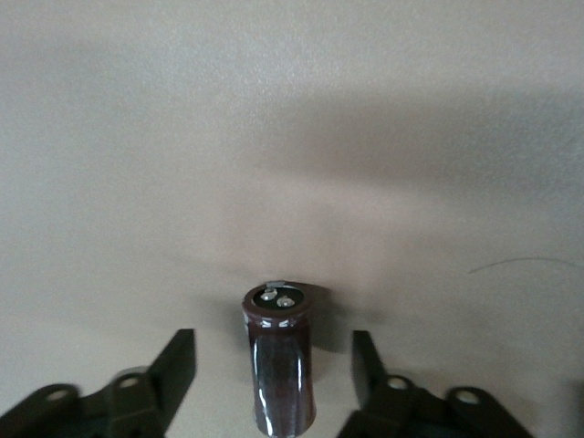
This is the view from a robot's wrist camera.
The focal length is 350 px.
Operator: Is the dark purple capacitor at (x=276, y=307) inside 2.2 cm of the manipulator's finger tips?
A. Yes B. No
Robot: B. No
